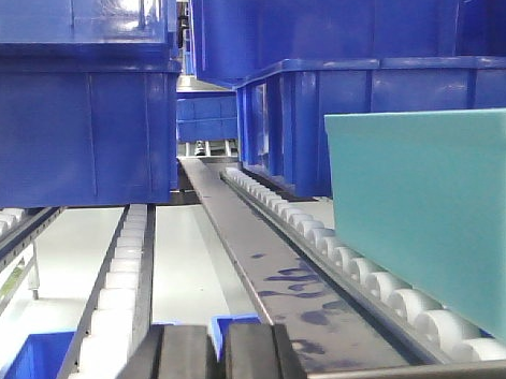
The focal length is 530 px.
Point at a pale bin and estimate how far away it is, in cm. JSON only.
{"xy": [458, 219], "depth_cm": 27.9}
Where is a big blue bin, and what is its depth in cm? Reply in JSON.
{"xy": [27, 134], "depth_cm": 60.8}
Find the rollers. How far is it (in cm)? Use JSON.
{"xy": [118, 295], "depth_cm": 36.4}
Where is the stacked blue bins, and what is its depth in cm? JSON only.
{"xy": [381, 101], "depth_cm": 64.7}
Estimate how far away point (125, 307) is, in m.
0.341
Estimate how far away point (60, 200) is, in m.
0.629
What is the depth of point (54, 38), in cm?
53.3
